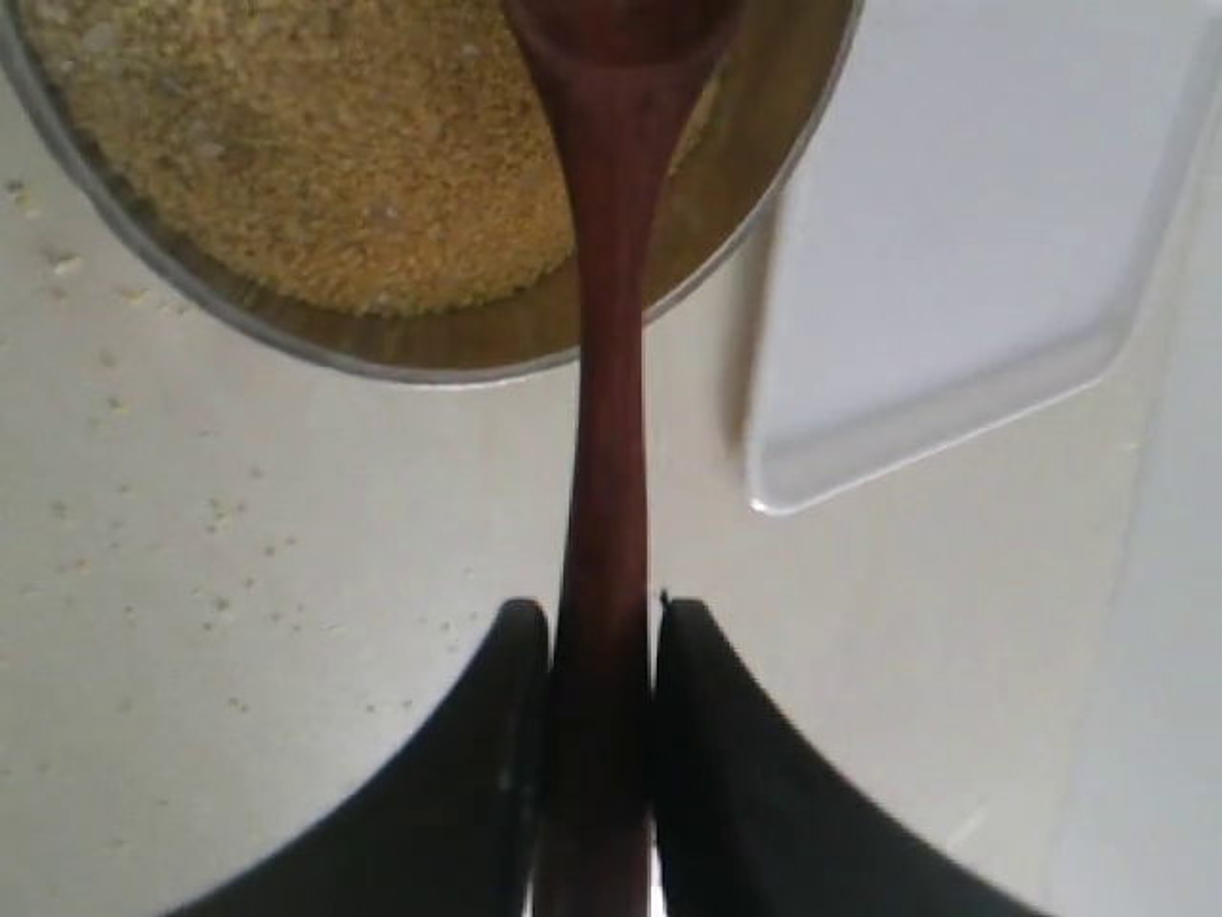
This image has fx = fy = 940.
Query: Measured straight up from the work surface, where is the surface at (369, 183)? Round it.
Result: 0.05 meters
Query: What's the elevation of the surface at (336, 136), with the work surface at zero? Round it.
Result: 0.05 meters
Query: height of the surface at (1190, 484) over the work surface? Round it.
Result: 0.03 meters
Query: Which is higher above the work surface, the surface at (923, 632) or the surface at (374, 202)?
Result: The surface at (374, 202)
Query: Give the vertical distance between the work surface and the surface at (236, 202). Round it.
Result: 0.05 meters
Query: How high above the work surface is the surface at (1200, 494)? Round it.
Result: 0.03 meters
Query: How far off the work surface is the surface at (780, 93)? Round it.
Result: 0.06 meters
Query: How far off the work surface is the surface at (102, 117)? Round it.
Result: 0.05 meters
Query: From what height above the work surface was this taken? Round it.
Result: 0.19 meters
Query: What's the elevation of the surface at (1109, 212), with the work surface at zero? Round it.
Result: 0.00 meters
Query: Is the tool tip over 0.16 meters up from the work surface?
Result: No
